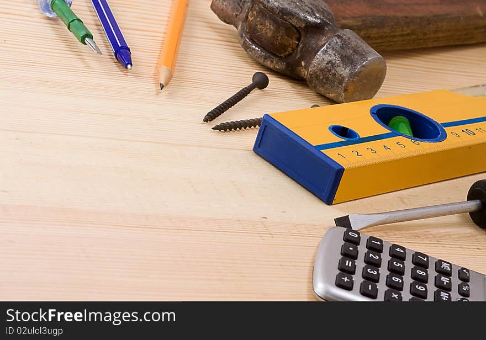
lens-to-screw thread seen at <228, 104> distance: 52.8 cm
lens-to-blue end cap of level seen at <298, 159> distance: 47.6 cm
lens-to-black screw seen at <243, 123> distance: 51.3 cm
